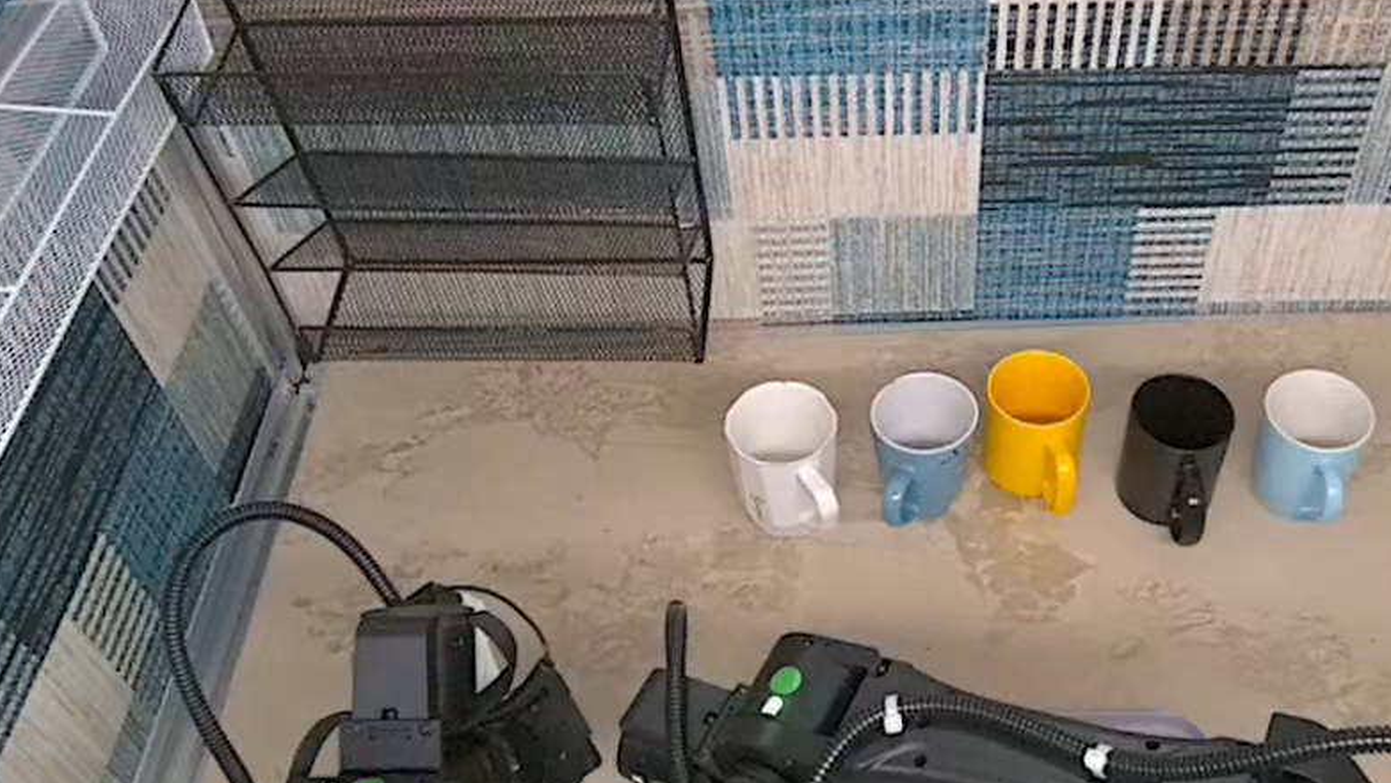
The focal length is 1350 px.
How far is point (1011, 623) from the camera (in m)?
1.037
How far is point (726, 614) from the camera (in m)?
1.054
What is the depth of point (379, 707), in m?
0.666
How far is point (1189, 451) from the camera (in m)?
1.025
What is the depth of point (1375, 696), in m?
1.000
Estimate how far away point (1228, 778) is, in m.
0.541
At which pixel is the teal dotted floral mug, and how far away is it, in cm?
(924, 420), 107.0 cm
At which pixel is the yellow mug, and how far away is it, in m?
(1036, 406), 1.047 m
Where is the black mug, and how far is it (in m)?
(1174, 438), 1.024 m
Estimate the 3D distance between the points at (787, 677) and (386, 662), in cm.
20.4
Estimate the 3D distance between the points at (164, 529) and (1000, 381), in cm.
67.1
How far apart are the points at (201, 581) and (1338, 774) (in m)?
0.958
